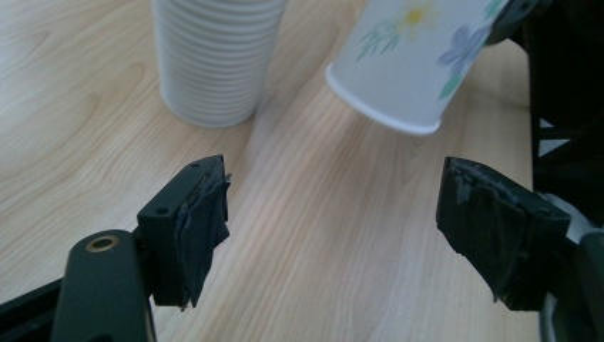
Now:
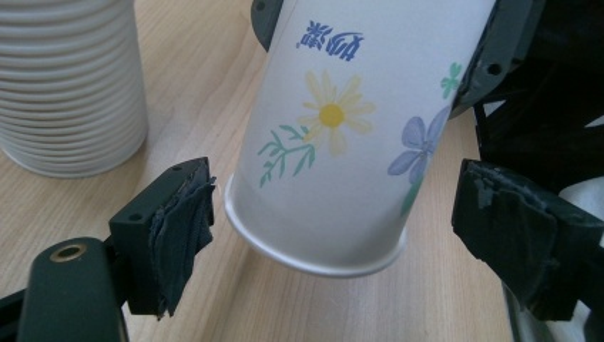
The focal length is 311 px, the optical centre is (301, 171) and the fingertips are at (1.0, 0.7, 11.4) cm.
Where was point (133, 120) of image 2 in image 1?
[255, 92]
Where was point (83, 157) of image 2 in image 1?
[218, 112]
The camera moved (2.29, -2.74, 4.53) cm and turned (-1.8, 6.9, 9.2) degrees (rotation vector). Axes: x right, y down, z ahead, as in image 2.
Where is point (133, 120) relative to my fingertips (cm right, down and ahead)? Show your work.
In image 1: (255, 92)
Lens distortion: small
With the camera's turn undone = (255, 92) rotated by (1.8, -6.9, -9.2) degrees = (202, 91)
Parallax in x = 202 - 133 = 69 px
Pixels from centre = 202 - 301 = -99 px
Depth = (focal length * move right - pixels from centre * move ahead) / parallax = (311 * 2.29 - (-99) * 4.53) / 69 = (712.19 - (-448.47)) / 69 = 1160.66 / 69 = 16.8 cm
Right of the camera = (x - centre x) * depth / focal length = (133 - 301) * 16.8 / 311 = -9.1 cm
Down from the camera = (y - centre y) * depth / focal length = (120 - 171) * 16.8 / 311 = -2.8 cm
From the fingertips = (right, down, depth) - fingertips = (-9.1, -2.8, 16.8) - (1.0, 0.7, 11.4) = (-10.1, -3.5, 5.4) cm
Is that point where the fingertips would close? no
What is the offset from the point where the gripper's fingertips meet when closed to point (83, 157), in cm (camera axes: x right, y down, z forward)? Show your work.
In image 1: (218, 112)
Lens distortion: small
With the camera's turn undone = (218, 112) rotated by (1.8, -6.9, -9.2) degrees = (166, 117)
Parallax in x = 166 - 83 = 83 px
Pixels from centre = 166 - 301 = -135 px
Depth = (focal length * move right - pixels from centre * move ahead) / parallax = (311 * 2.29 - (-135) * 4.53) / 83 = (712.19 - (-611.55)) / 83 = 1323.74 / 83 = 15.9 cm
Right of the camera: about -11.3 cm
Down from the camera: about -0.7 cm
From the fingertips = (right, down, depth) - fingertips = (-11.3, -0.7, 15.9) - (1.0, 0.7, 11.4) = (-12.3, -1.4, 4.5) cm
Is that point where the fingertips would close? no
